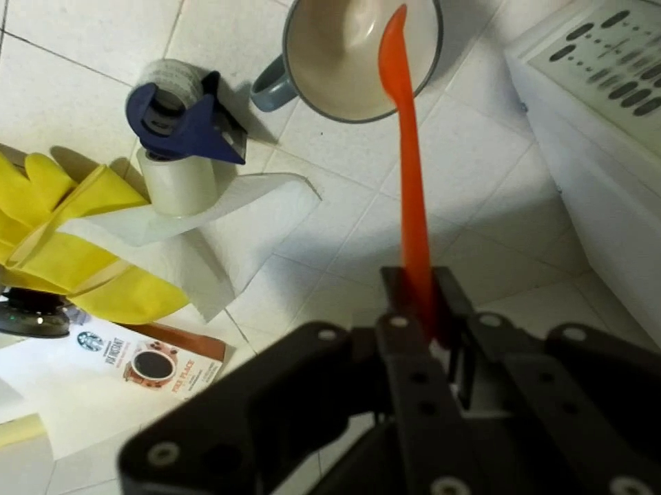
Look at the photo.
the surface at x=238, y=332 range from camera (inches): 22.9
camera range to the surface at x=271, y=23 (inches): 15.1
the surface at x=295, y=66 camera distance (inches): 12.5
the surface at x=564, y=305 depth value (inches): 22.4
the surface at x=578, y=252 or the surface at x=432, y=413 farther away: surface at x=578, y=252
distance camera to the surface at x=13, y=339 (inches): 21.2
